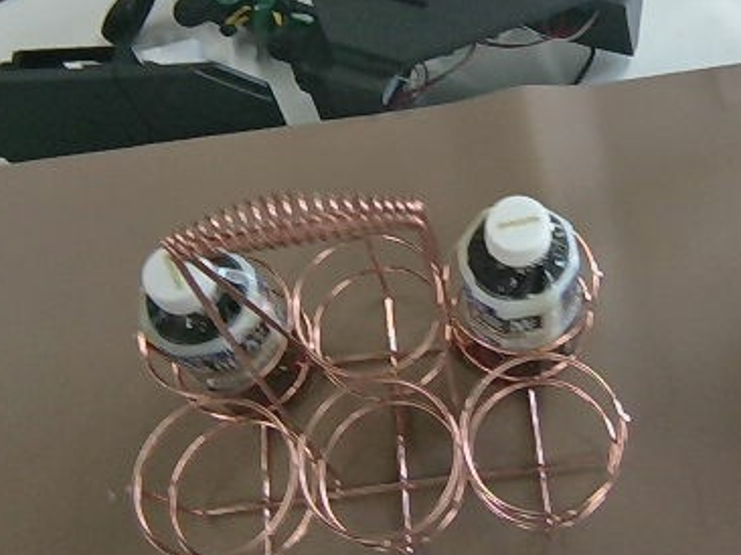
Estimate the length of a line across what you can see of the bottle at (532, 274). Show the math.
Real span ≈ 5.7 cm
Opposite edges: (462, 274), (578, 274)
Span in the image = 578 − 462 = 116 px
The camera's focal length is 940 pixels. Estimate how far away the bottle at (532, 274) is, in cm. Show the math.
Distance from the camera = focal length × real span / span in the image = 940 × 5.7 / 116 = 46.2 cm
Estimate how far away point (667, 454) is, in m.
0.599
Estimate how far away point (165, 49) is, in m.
0.852
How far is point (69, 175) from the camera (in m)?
0.712
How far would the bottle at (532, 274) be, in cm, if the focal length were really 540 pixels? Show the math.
Distance from the camera = focal length × real span / span in the image = 540 × 5.7 / 116 = 26.5 cm
